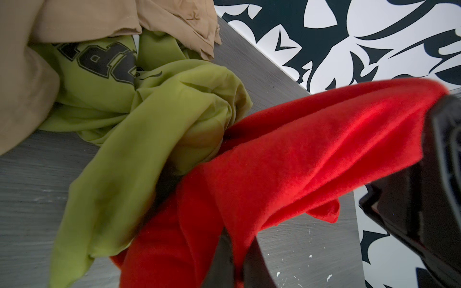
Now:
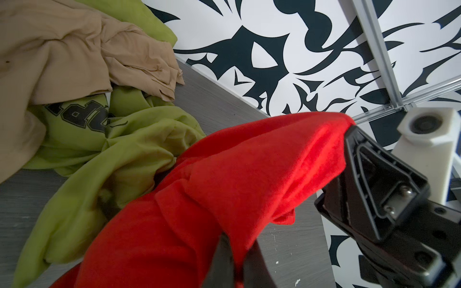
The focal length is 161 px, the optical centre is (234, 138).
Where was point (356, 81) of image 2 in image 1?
[440, 50]
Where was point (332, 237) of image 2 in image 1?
[365, 232]
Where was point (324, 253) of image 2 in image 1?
[356, 249]
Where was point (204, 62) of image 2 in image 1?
[244, 17]
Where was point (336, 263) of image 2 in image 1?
[366, 260]
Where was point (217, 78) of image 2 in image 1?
[256, 40]
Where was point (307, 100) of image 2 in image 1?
[362, 75]
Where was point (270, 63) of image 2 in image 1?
[327, 21]
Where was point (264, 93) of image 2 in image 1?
[310, 63]
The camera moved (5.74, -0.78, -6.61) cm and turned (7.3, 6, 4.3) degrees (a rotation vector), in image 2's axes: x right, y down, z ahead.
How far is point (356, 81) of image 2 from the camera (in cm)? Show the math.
Match in image 1: (440, 50)
Lens distortion: small
With the camera's turn undone = (440, 50) rotated by (-7.3, -6, -4.3) degrees = (386, 71)
Shift in x = 386 − 356 = 30 px
Pixels from centre = 386 − 234 = 152 px
Depth = (focal length × move right − pixels from centre × move ahead) / shift = (161 × 5.74 − 152 × (-6.61)) / 30 = (924.14 − (-1004.72)) / 30 = 1928.86 / 30 = 64.3 cm
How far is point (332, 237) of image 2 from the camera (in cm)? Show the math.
Match in image 1: (365, 232)
Lens distortion: small, but non-square pixels can throw off triangulation
Estimated depth ≈ 76.8 cm
